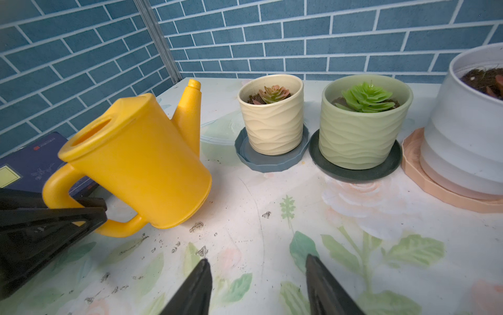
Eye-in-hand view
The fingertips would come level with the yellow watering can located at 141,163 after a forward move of 8 cm.
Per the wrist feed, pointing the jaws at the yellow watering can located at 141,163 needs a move up.
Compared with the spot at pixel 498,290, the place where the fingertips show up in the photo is higher.
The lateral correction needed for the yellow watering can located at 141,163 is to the left.
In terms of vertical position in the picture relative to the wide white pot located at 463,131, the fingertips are further down.
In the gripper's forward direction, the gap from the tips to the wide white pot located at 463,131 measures 11 cm.
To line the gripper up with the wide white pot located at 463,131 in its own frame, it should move 20 cm right and 4 cm up.
